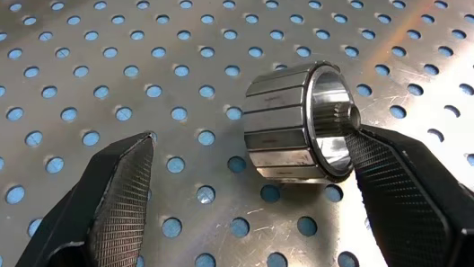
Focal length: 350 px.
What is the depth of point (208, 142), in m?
0.130
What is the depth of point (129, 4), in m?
0.178
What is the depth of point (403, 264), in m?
0.074
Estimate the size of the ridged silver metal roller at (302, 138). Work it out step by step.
Physical size: about 3.5 cm
Opposite edges: (302, 65), (302, 182)
Size in the image = 182 - 65 = 117 px
